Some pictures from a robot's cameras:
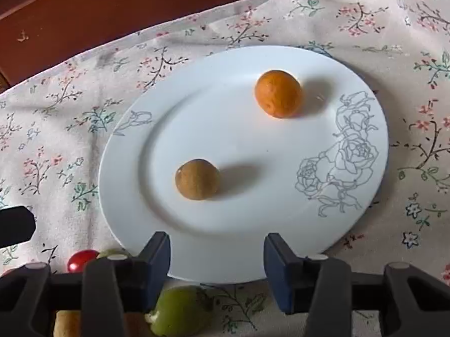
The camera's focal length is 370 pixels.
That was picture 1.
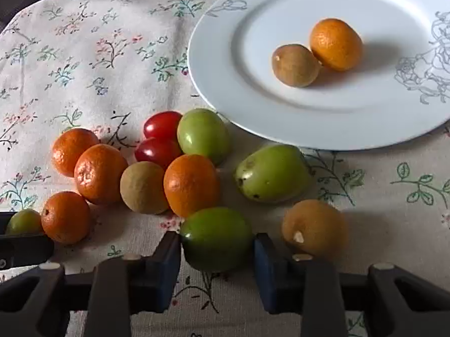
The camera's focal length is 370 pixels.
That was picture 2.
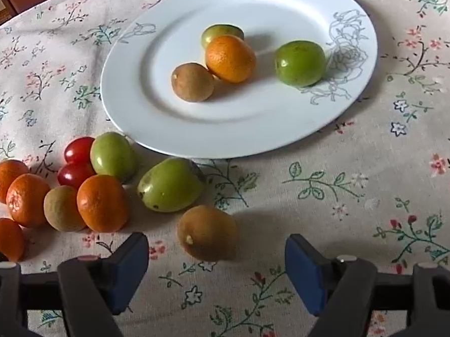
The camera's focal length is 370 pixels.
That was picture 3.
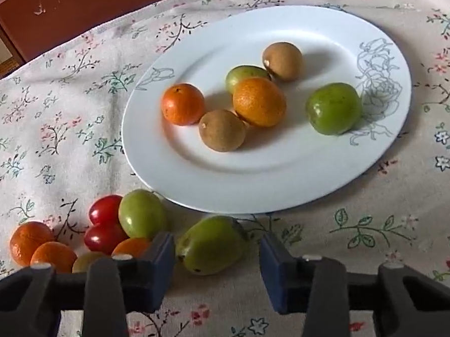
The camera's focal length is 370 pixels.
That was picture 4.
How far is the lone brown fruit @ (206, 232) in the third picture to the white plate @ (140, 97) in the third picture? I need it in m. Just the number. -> 0.126
